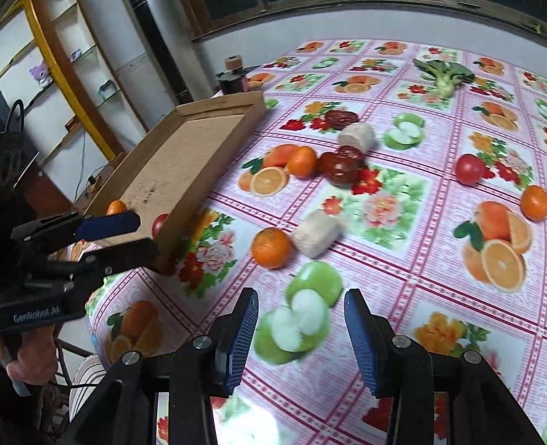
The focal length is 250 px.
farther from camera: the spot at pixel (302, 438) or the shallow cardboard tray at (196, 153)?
the shallow cardboard tray at (196, 153)
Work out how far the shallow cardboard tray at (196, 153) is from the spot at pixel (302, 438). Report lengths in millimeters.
371 mm
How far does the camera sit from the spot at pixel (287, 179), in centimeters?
27 cm
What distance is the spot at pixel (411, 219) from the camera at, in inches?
7 in
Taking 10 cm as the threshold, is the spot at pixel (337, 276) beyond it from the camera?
yep
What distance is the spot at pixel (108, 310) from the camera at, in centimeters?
22 cm
